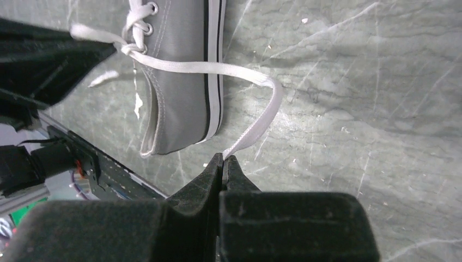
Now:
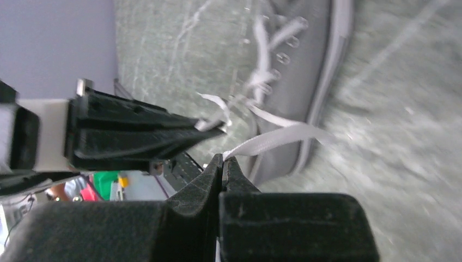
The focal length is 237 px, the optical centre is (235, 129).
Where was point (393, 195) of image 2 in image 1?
[313, 126]
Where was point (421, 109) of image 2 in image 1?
[316, 15]
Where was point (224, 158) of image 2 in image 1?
on the gripper
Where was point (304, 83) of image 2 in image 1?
[188, 13]
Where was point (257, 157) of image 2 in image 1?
[156, 118]
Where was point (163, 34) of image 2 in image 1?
[50, 20]
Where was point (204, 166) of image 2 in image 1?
[128, 164]
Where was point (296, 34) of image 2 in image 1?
out of view
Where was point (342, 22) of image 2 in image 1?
out of view
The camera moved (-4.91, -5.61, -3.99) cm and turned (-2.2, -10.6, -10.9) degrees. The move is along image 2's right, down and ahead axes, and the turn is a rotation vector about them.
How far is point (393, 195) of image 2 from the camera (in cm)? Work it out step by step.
In image 1: (313, 126)
Lens distortion: small
With the camera's turn undone = (313, 126) rotated by (2.2, 10.6, 10.9) degrees = (365, 137)
Parallax in y = 137 - 195 = -58 px
Pixels from centre = 137 - 129 = 8 px
Depth = (focal length * move down - pixels from centre * move ahead) / parallax = (237 * (-5.61) - 8 * (-3.99)) / (-58) = (-1329.57 - (-31.92)) / (-58) = -1297.65 / (-58) = 22.4 cm
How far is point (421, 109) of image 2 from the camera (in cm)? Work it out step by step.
In image 1: (316, 15)
Lens distortion: small
With the camera's turn undone = (316, 15) rotated by (2.2, 10.6, 10.9) degrees = (395, 16)
Parallax in y = 16 - 109 = -93 px
Pixels from centre = 16 - 129 = -113 px
Depth = (focal length * move down - pixels from centre * move ahead) / parallax = (237 * (-5.61) - (-113) * (-3.99)) / (-93) = (-1329.57 - 450.87) / (-93) = -1780.44 / (-93) = 19.1 cm
